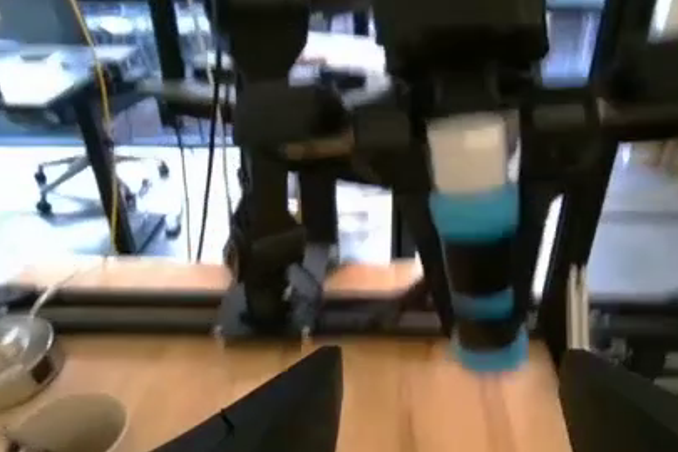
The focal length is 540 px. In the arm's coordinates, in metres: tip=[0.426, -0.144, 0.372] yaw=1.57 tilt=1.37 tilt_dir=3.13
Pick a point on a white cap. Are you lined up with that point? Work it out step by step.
White cap: pixel (467, 136)
Spot straight below the gripper: below the image
Gap right in the image ≈ 0.011 m
Gap up in the image ≈ 0.095 m
Image right, in the arm's axes = (cos(yaw), sin(yaw)) = (cos(1.57), sin(1.57)) = (0.001, 1.000)
Image up, in the arm's axes = (-sin(yaw), cos(yaw)) = (-1.000, 0.001)
Move = gap right × image right + gap up × image up = 0.011 × (0.001, 1.000) + 0.095 × (-1.000, 0.001) = (-0.095, 0.011) m
Goal = tip + move = (0.426, -0.144) + (-0.095, 0.011) = (0.331, -0.133) m
Length of the move = √((-0.095)² + 0.011²) = 0.096 m
Lined up (within 0.02 m)? 0.096 ≥ 0.02, so no
